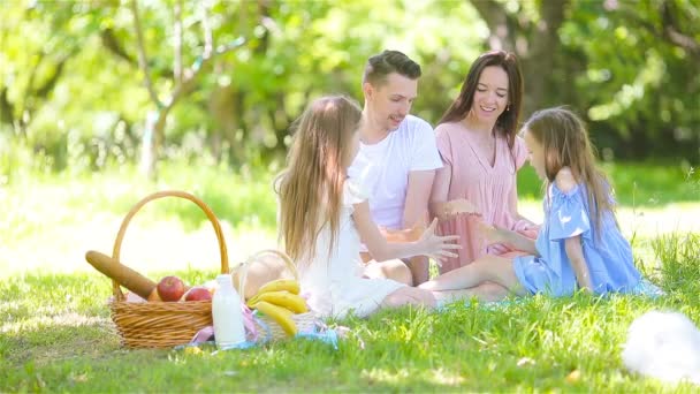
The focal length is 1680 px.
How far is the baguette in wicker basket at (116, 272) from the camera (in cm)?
690.4
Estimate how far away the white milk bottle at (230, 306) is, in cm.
654.2
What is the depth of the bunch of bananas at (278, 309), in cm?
687.1
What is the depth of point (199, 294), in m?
6.938
